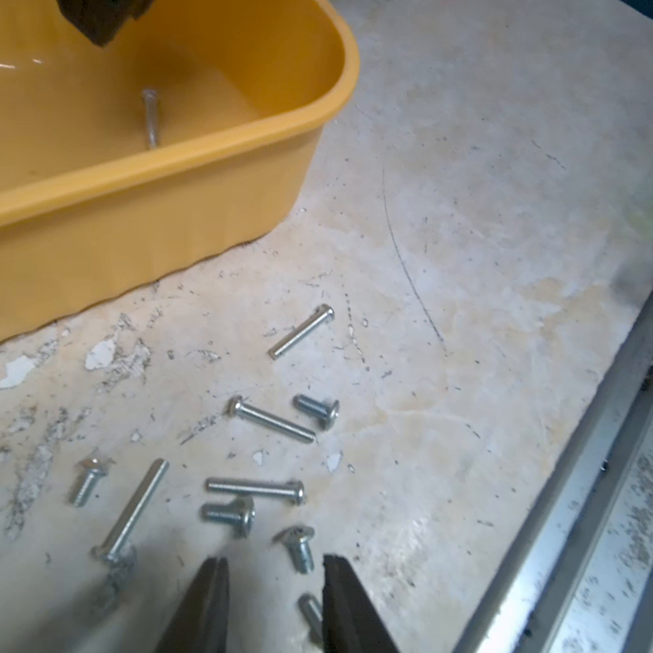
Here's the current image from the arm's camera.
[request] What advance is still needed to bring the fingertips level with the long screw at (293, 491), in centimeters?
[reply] 4.2 centimeters.
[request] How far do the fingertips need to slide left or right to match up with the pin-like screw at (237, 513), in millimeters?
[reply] Left by 15 millimeters.
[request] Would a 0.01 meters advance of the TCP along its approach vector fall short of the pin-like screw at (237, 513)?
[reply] Yes.
